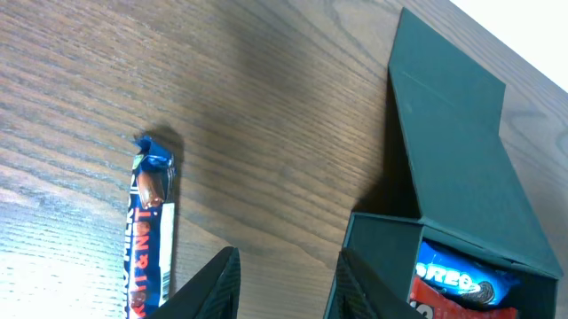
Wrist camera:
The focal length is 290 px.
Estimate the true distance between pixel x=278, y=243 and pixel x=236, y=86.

13.7 centimetres.

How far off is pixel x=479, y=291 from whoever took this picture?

27.9 centimetres.

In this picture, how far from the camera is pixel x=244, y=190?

23.7 centimetres.

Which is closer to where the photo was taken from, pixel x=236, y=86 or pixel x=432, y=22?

Pixel x=236, y=86.

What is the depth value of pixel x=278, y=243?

24.6 centimetres.

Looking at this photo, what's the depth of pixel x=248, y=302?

23.2 centimetres.

